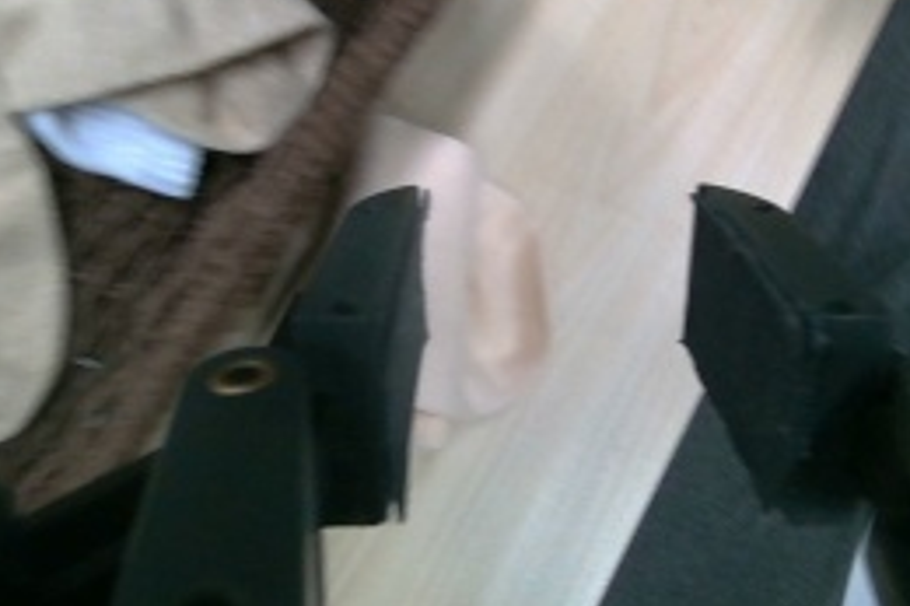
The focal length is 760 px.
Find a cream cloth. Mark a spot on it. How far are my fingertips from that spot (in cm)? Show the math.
Where the fingertips would meet: pixel (548, 250), depth ≈ 11.4 cm
Cream cloth: pixel (481, 253), depth ≈ 26.1 cm
Forward = object depth - fingertip depth = 26.1 - 11.4 = 14.7 cm
Right of the fingertips ≈ -1.0 cm
Down from the fingertips ≈ 1.1 cm
Distance = √(forward² + right² + down²) = √(14.7² + (-1.0)² + 1.1²) = 14.8 cm
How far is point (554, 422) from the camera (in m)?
0.26
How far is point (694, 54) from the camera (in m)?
0.30
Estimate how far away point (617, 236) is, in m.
0.28
